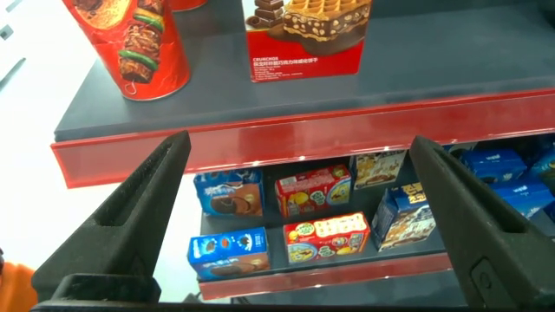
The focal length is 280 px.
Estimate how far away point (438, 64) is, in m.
0.261
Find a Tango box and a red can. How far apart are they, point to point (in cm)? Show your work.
Tango box: at (305, 33), depth: about 22.4 cm
Red can: at (127, 26), depth: about 20.8 cm
Difference in the image plane: about 13.3 cm
Depth difference = 22.4 - 20.8 = 1.6 cm
Total distance = sqrt(difference in the image plane^2 + depth difference^2) = sqrt(13.3^2 + 1.6^2) = 13.4 cm
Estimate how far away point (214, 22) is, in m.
0.343
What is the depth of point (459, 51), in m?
0.274
